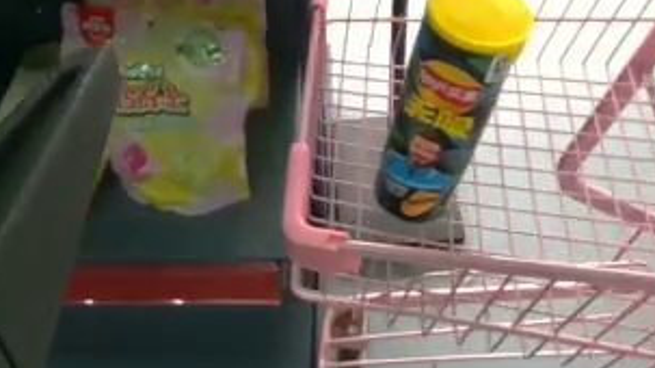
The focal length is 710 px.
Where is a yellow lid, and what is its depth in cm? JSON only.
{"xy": [476, 7], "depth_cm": 44.5}
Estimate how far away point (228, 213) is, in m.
0.69
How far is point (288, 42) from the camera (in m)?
0.79
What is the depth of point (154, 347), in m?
1.00
